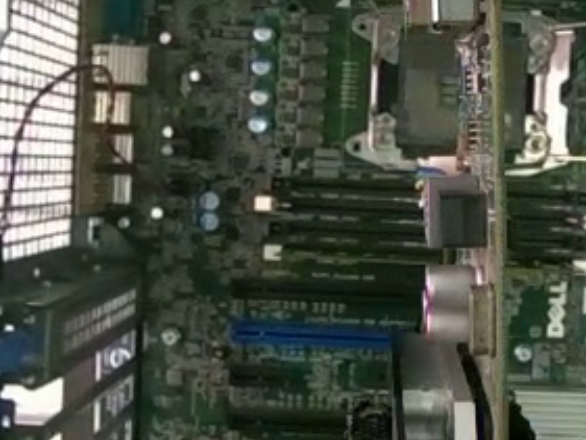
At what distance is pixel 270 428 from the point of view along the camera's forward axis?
1.272 ft

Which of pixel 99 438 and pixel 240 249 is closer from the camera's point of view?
pixel 99 438

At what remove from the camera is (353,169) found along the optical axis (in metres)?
0.378

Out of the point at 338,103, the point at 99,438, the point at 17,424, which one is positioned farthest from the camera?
the point at 338,103

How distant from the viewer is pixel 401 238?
1.232 feet

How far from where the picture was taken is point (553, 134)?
0.356 metres

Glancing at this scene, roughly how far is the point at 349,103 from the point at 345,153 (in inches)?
0.91

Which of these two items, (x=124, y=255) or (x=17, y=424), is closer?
(x=17, y=424)

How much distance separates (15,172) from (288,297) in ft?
0.453

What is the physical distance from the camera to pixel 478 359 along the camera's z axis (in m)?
0.131

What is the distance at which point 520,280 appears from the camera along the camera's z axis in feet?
1.218

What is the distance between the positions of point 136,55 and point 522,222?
185 mm

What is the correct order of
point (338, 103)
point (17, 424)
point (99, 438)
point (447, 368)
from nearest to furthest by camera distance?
point (447, 368), point (17, 424), point (99, 438), point (338, 103)

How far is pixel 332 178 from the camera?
1.238ft

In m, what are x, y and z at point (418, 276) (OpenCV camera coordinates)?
(0.058, 0.026, 0.375)

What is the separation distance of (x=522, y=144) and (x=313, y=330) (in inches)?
5.04

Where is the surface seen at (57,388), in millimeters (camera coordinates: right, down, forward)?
(-82, 60, 305)

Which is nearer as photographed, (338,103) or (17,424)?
(17,424)

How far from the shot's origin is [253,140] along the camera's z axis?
15.08 inches

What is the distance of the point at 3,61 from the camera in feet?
0.884

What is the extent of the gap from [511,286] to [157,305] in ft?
0.541

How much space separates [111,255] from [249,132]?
0.082 meters

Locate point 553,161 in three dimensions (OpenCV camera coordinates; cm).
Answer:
(11.9, -2.7, 36.3)
